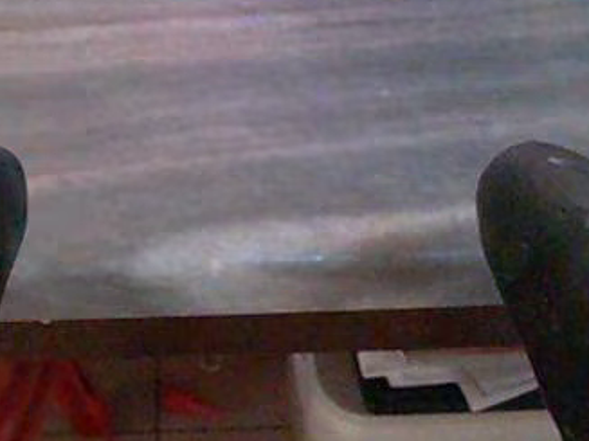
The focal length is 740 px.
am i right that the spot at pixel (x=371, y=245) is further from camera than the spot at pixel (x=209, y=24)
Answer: no
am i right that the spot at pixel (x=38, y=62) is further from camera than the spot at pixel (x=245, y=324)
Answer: yes
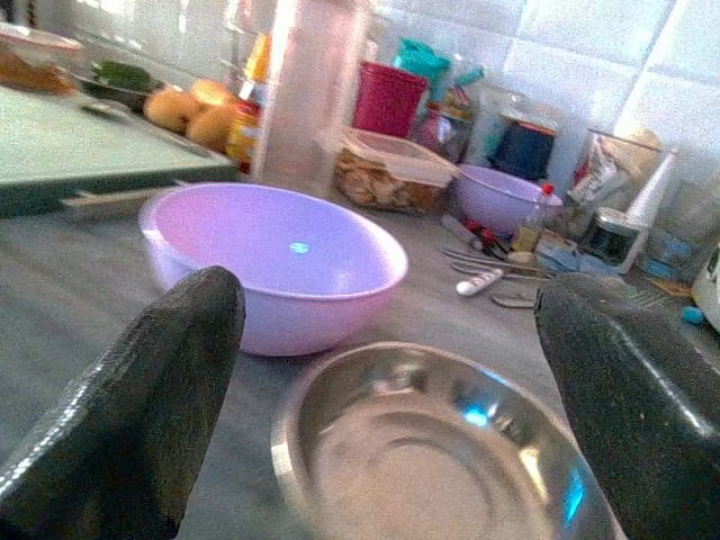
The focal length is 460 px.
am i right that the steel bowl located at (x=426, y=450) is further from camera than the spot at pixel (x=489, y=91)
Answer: no
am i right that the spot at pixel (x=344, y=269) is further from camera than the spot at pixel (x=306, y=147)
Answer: no
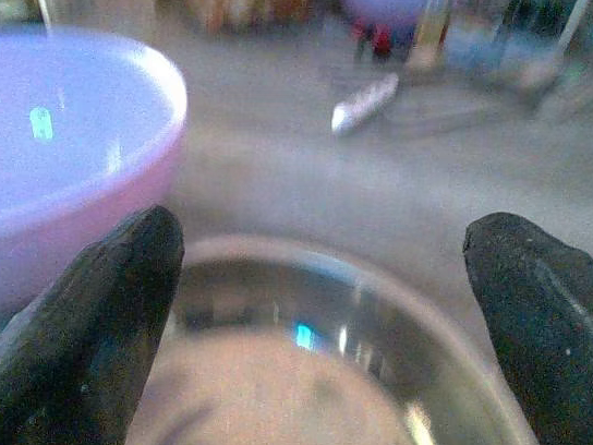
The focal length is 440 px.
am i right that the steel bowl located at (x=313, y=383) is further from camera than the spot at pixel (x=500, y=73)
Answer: no
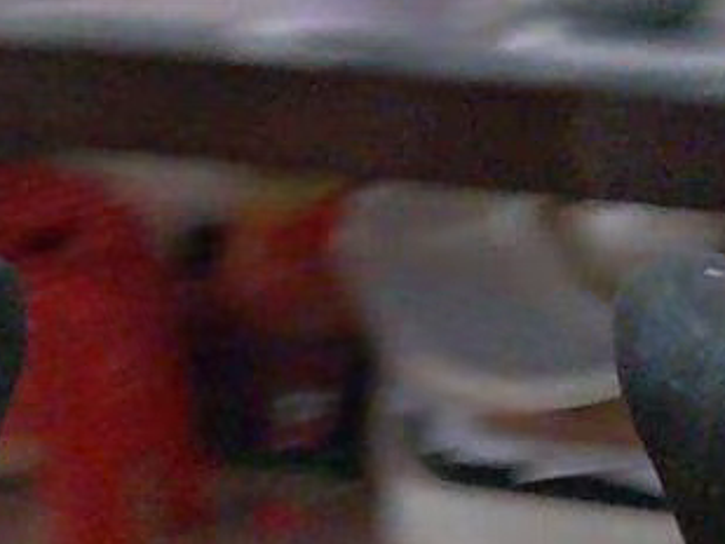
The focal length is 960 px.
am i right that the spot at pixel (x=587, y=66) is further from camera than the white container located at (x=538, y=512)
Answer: no
